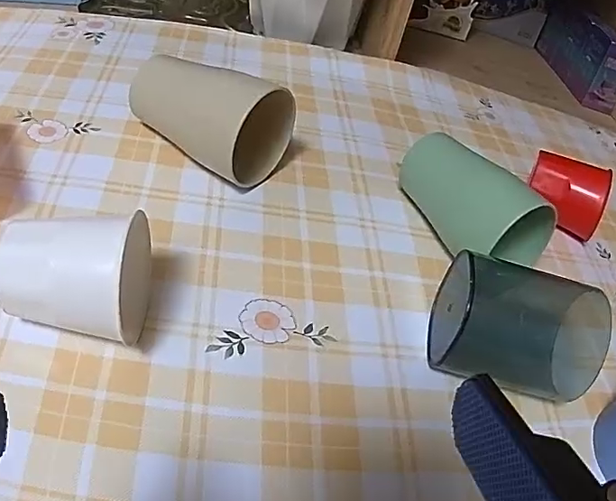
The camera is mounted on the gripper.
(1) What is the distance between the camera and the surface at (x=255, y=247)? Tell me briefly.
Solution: I'd say 338 mm.
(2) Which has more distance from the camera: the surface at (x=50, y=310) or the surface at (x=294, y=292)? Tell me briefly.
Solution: The surface at (x=294, y=292), it's more distant.
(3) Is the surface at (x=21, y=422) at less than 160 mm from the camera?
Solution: No
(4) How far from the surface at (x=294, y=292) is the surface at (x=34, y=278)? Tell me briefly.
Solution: That's roughly 148 mm.
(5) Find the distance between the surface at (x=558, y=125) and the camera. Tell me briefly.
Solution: It's about 600 mm away.
